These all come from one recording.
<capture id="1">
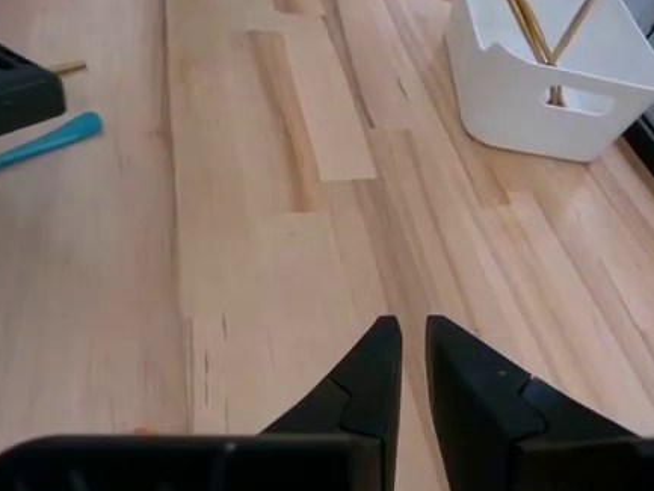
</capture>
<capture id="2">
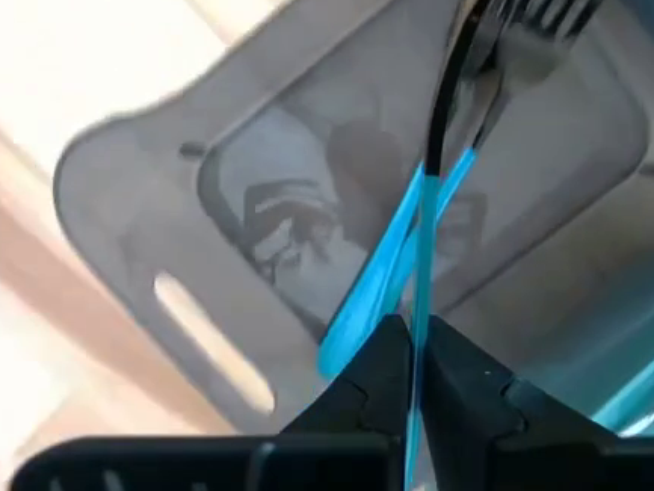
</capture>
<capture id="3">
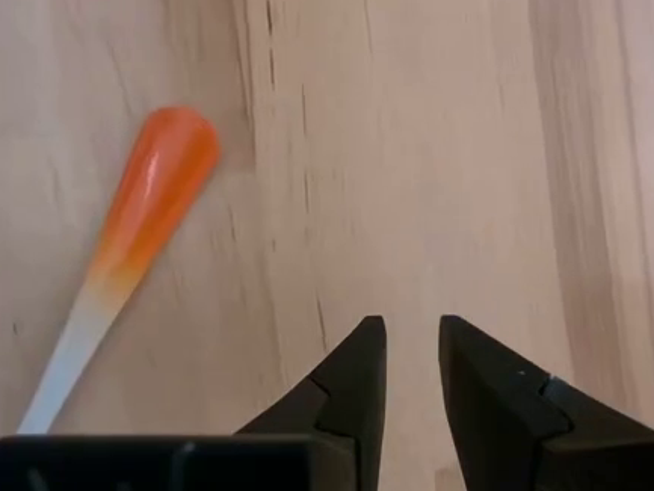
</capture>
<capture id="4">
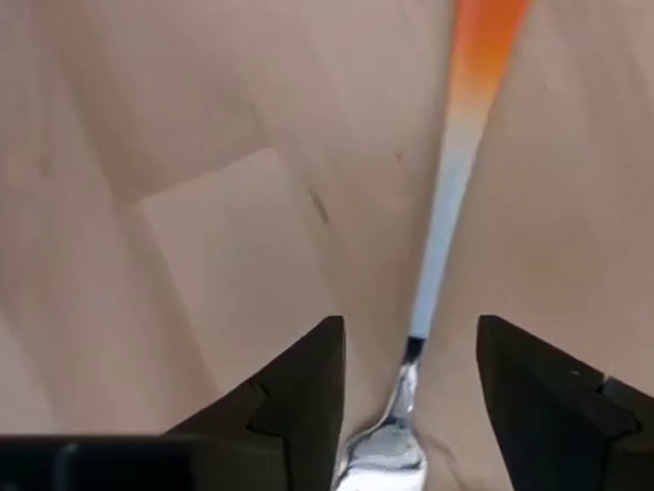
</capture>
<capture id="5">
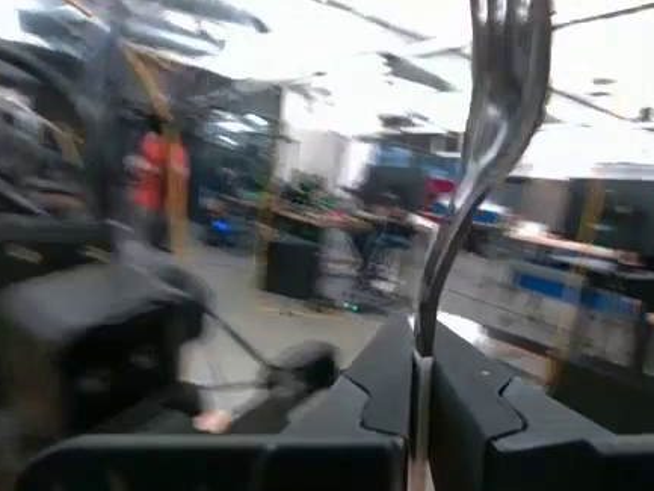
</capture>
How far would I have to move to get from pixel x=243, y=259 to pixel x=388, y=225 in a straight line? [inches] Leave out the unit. 65.8
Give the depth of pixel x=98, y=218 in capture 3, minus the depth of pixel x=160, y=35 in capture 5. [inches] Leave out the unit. -172.7
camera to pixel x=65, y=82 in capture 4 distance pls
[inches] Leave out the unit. 5.4
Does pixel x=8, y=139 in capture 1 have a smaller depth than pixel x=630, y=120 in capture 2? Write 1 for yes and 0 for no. 0
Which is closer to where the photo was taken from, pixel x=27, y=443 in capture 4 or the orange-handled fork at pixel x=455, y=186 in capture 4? pixel x=27, y=443 in capture 4
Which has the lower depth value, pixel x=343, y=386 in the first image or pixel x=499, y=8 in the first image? pixel x=343, y=386 in the first image
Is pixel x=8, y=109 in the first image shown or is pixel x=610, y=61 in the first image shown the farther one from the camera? pixel x=610, y=61 in the first image shown
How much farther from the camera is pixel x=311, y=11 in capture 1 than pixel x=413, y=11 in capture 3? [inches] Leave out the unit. 11.6
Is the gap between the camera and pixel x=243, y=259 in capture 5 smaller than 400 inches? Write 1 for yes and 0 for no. 1
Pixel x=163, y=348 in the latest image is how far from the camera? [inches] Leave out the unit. 8.0
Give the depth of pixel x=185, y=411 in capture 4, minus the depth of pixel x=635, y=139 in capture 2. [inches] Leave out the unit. -2.0
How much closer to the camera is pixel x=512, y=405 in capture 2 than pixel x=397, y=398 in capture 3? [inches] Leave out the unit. 3.7
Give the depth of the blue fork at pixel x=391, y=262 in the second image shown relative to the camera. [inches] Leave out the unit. 8.2
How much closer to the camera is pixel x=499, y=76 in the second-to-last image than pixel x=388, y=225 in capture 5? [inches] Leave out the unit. 189.4
